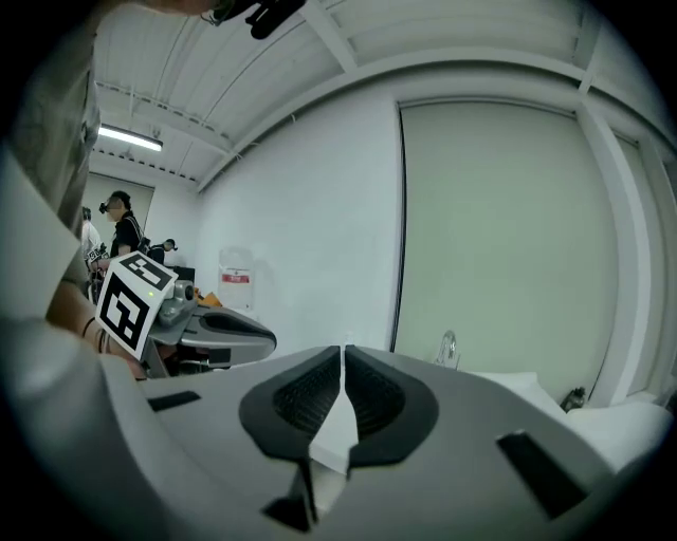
The surface at (324, 298) and the surface at (216, 167) differ in depth, and the closer of them is the surface at (324, 298).
The surface at (325, 256) and the surface at (219, 353) differ in depth, and the closer of them is the surface at (219, 353).
The surface at (420, 132) and the surface at (202, 210) differ in depth, and the closer of them is the surface at (420, 132).
The z-distance from the camera to the surface at (354, 252) is 815 mm.
